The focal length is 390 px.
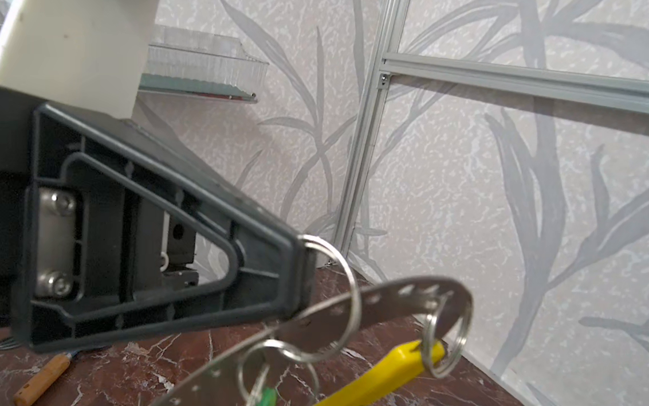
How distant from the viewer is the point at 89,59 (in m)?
0.118

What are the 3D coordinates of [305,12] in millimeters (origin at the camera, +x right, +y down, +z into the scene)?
(-43, -304, 728)

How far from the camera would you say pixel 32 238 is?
89 millimetres

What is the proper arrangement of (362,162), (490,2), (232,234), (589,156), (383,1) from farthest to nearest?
(362,162) > (383,1) > (490,2) > (589,156) > (232,234)

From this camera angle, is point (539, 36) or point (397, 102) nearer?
point (539, 36)

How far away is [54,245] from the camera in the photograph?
0.093 m

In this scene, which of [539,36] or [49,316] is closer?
[49,316]

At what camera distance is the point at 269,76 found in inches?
28.52

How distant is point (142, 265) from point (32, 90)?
0.060m

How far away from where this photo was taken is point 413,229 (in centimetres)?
81.1

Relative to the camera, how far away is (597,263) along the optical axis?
591 millimetres

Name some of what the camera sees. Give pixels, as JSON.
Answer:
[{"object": "small wire ring", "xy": [336, 292]}, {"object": "yellow sleeve", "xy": [357, 386]}]

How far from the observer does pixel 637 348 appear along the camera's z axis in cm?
55.6

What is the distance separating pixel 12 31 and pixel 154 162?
6.3 cm

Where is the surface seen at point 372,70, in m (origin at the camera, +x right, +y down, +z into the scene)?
(0.080, -0.236, 0.845)

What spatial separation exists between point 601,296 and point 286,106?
0.541 m

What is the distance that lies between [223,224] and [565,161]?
0.632 metres

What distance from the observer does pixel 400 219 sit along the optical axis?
0.831 m
